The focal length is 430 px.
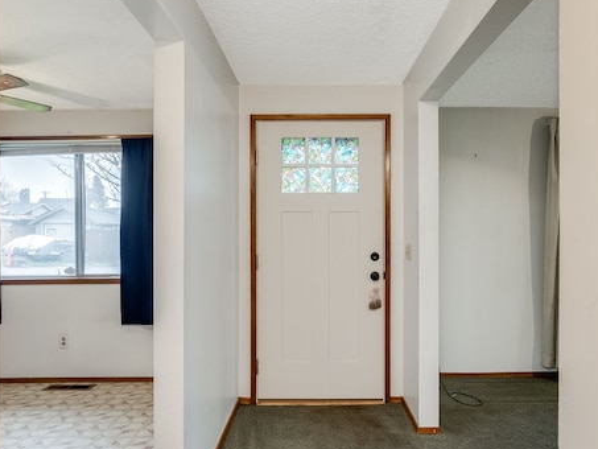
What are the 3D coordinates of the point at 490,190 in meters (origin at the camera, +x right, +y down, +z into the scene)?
(1.71, -0.29, 3.76)

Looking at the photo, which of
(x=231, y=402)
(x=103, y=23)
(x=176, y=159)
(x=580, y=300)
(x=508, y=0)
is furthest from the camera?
(x=231, y=402)

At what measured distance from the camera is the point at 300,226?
10.6 ft

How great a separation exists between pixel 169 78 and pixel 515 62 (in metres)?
2.18

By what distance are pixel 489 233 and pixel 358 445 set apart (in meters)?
2.22

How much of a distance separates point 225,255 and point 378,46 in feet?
5.14

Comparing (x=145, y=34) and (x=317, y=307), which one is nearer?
(x=145, y=34)

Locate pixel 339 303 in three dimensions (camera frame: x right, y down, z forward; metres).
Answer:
(0.31, 0.59, 3.19)

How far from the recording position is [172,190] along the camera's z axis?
1.83 metres

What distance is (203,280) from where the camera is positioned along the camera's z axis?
7.12 feet

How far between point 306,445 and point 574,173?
2.14 meters

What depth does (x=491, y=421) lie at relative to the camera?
2.76 metres

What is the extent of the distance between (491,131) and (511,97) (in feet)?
1.30

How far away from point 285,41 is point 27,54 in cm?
165

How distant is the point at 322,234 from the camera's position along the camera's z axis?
3.23m

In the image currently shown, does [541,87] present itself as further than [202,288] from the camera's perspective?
Yes

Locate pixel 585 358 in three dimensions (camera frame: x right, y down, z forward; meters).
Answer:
(0.70, 0.33, 0.99)

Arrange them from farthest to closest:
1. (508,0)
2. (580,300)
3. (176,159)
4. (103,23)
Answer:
(103,23)
(176,159)
(508,0)
(580,300)

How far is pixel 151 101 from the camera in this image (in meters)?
3.70

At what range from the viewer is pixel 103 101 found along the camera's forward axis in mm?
3706

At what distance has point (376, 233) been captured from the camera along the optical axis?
3.20 m

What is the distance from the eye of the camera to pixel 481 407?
3018mm

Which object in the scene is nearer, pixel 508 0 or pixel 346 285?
pixel 508 0
